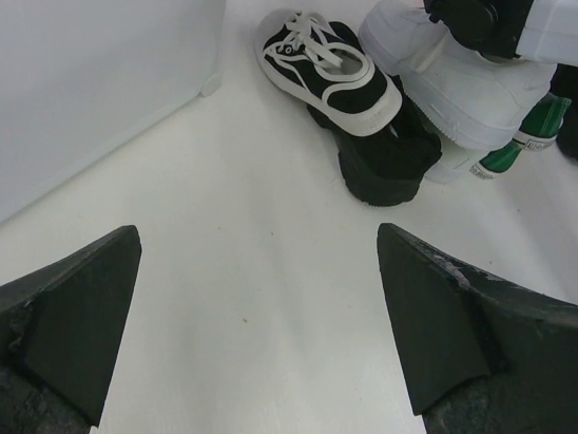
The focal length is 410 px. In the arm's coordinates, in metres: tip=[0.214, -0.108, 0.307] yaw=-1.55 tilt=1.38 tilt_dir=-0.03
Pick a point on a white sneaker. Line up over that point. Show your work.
White sneaker: pixel (475, 98)
Going straight down, the gripper lands at: (182, 339)
Gap right in the picture ≈ 0.274 m
Gap up in the picture ≈ 0.224 m
Picture right, in the arm's axes = (cos(yaw), sin(yaw)) = (cos(-1.55), sin(-1.55)) = (0.021, -1.000)
Picture up, in the arm's axes = (-sin(yaw), cos(yaw)) = (1.000, 0.021)
Move = gap right × picture right + gap up × picture up = 0.274 × (0.021, -1.000) + 0.224 × (1.000, 0.021) = (0.230, -0.269) m
Target = tip + move = (0.214, -0.108) + (0.230, -0.269) = (0.444, -0.377) m
Distance to move = √(0.230² + (-0.269)²) = 0.354 m
Lined up to begin with (within 0.02 m)? 0.354 ≥ 0.02, so no
